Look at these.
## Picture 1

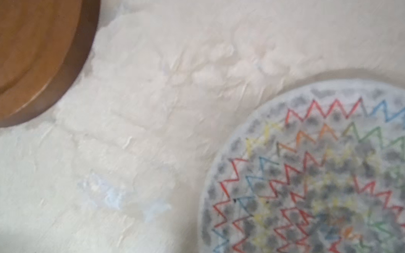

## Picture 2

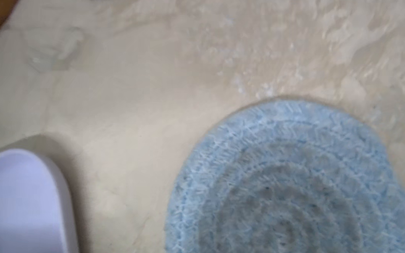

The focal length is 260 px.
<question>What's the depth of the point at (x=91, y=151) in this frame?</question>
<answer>approximately 15.1 centimetres</answer>
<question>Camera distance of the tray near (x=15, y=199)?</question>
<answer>approximately 16.0 centimetres</answer>
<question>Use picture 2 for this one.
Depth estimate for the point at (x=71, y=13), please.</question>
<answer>approximately 17.3 centimetres</answer>
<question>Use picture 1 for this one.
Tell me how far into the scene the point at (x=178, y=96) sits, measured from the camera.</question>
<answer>approximately 11.2 centimetres</answer>
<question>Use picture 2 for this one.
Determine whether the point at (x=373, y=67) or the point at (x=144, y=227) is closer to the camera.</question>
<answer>the point at (x=373, y=67)</answer>
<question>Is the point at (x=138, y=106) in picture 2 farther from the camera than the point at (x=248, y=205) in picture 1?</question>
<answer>yes</answer>
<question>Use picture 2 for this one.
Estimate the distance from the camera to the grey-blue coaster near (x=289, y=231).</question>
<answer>approximately 10.4 centimetres</answer>
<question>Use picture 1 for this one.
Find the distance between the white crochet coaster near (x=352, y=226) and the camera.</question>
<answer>approximately 8.9 centimetres</answer>
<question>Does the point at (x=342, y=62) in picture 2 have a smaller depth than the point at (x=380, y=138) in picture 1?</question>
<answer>no</answer>
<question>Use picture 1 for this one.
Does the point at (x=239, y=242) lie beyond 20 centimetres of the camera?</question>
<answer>no</answer>
